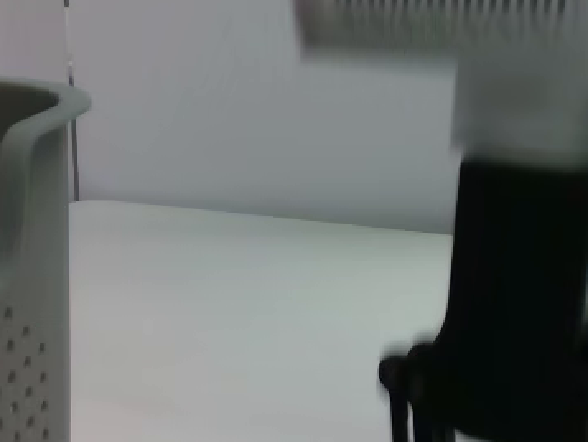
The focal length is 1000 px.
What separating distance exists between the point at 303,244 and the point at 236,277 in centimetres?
8.3

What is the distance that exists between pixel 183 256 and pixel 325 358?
0.192 meters

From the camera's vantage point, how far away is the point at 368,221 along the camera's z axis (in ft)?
2.733

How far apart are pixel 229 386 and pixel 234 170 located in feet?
1.072

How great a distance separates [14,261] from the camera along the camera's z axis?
278 millimetres

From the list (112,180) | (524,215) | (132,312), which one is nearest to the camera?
(524,215)

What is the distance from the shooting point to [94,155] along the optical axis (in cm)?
86.4

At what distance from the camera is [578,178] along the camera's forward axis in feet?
0.817

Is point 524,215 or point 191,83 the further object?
point 191,83

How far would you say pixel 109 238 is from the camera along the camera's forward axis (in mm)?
769

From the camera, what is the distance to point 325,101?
2.662 ft

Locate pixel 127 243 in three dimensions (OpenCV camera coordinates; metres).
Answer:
(-0.124, 0.017, 0.758)

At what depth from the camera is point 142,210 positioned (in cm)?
83.8

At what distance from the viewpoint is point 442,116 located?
0.796 metres

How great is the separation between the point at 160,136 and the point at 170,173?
33 millimetres

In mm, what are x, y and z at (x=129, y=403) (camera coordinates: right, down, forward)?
(-85, 94, 526)

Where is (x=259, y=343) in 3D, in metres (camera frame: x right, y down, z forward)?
(-0.020, 0.073, 0.595)

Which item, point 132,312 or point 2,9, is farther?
point 2,9

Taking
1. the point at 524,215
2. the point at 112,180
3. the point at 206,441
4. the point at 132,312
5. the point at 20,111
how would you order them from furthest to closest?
the point at 112,180
the point at 132,312
the point at 206,441
the point at 20,111
the point at 524,215

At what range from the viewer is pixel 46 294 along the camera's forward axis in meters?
0.318

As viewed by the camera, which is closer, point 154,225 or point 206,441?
point 206,441

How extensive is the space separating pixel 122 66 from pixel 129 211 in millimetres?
120

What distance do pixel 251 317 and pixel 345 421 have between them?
0.455 ft
